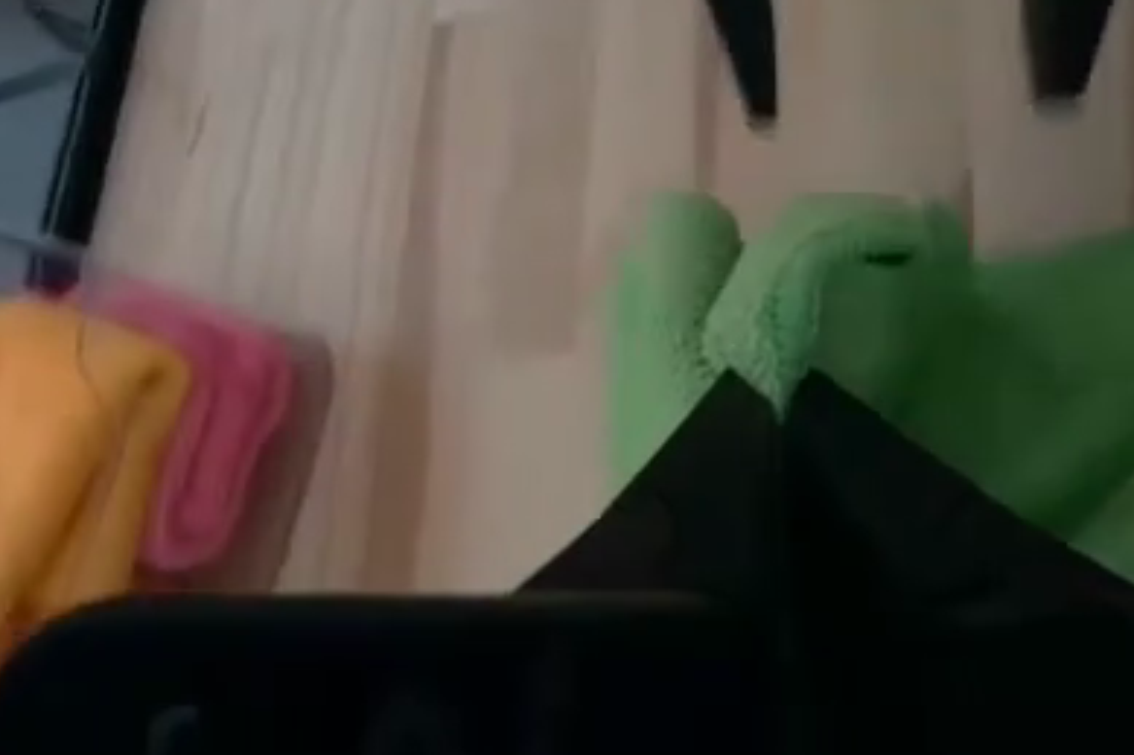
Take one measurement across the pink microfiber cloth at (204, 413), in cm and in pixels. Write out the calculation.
Real span ≈ 9.2 cm
Edge pixels: (178, 298), (232, 531)
Span in the image = √((232 - 178)² + (531 - 298)²) = 239 px
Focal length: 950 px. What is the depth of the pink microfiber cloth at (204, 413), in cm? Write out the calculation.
Distance from the camera = focal length · real span / span in the image = 950 · 9.2 / 239 = 36.6 cm
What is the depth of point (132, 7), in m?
0.55
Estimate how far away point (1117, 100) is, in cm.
25.9
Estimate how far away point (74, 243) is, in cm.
50.5
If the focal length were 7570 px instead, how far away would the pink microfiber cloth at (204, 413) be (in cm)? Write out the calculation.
Distance from the camera = focal length · real span / span in the image = 7570 · 9.2 / 239 = 291.4 cm
